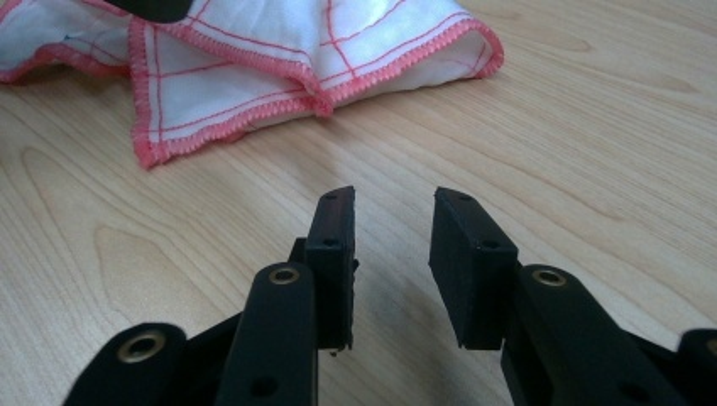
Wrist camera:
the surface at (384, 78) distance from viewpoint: 14.9 centimetres
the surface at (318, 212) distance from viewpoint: 8.7 centimetres
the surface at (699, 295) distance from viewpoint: 12.1 centimetres
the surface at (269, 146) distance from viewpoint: 15.5 centimetres
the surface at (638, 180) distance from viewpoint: 14.6 centimetres
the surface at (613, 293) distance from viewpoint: 12.2 centimetres
